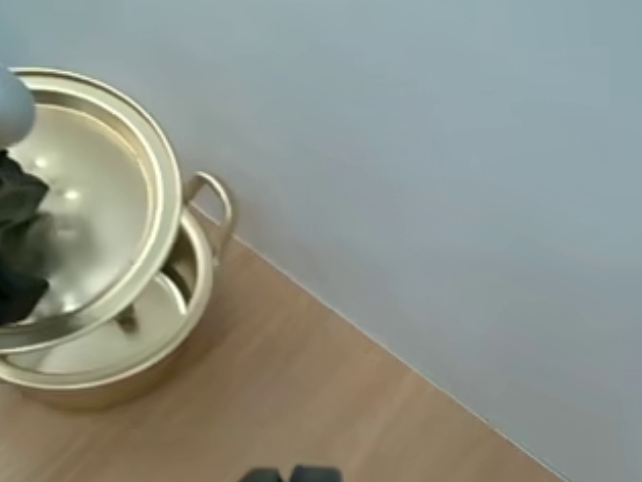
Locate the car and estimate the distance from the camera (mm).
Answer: No car in view, so I can't say.
